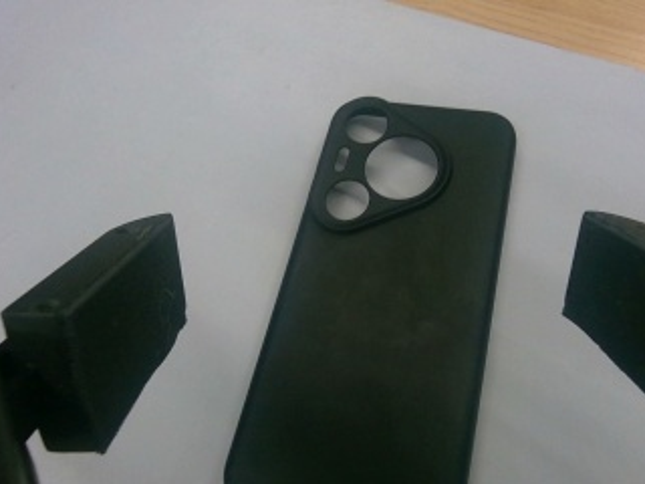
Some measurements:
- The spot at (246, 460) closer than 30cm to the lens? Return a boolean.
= True
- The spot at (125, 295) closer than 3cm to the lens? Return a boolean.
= False
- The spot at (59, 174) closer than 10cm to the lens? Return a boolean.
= False
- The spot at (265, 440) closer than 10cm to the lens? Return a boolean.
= False
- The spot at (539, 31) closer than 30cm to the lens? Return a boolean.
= True
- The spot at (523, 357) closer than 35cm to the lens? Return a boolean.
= True
